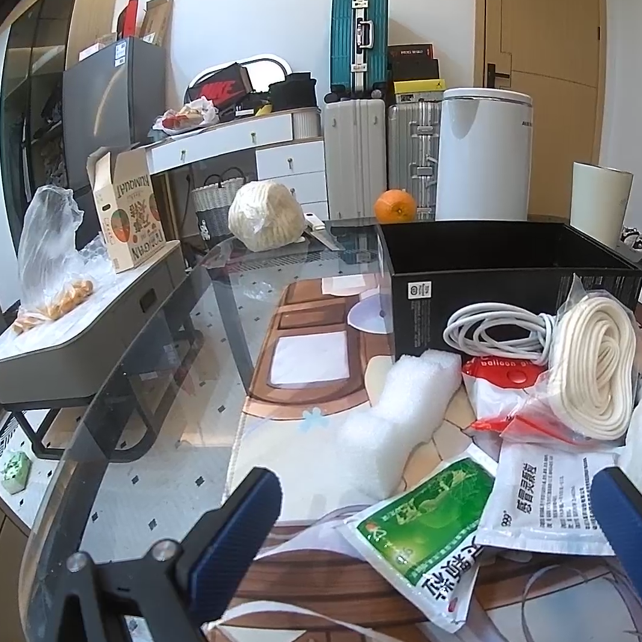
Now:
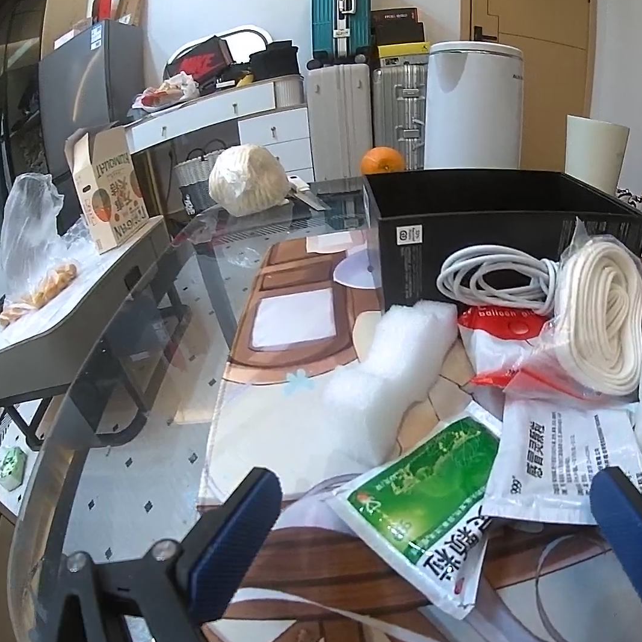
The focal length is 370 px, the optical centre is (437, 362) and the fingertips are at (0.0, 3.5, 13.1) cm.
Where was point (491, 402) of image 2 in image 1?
[490, 444]
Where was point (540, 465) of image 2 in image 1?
[530, 502]
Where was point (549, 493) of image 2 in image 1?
[535, 526]
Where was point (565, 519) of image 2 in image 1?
[549, 549]
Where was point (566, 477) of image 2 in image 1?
[552, 513]
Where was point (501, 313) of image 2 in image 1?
[501, 363]
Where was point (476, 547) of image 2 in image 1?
[468, 571]
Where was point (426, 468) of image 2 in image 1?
[428, 502]
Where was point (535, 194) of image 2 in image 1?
[537, 250]
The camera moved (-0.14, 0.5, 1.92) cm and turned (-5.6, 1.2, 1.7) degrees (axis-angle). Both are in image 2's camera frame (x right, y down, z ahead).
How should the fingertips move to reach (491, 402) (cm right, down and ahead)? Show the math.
In image 1: (490, 444)
Lens distortion: small
Corrected for the turn = (490, 444) rotated by (5.6, -1.2, -1.7) degrees = (483, 405)
Parallax in x = 483 - 491 = -8 px, too small to triangulate
Depth by eye ~ 18.1 cm
Right of the camera = (x - centre x) * depth / focal length = (491 - 437) * 18.1 / 370 = 2.6 cm
Down from the camera = (y - centre y) * depth / focal length = (402 - 362) * 18.1 / 370 = 2.0 cm
From the fingertips = (right, down, depth) - fingertips = (2.6, 2.0, 18.1) - (0.0, 3.5, 13.1) = (2.6, -1.5, 5.0) cm
Between the fingers? no
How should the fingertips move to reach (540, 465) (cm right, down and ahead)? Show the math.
In image 1: (530, 502)
Lens distortion: too large to triangulate
Depth by eye ~ 13.9 cm
Right of the camera ~ 4.1 cm
Down from the camera ~ 4.1 cm
From the fingertips = (right, down, depth) - fingertips = (4.1, 4.1, 13.9) - (0.0, 3.5, 13.1) = (4.1, 0.6, 0.8) cm
Between the fingers? maybe
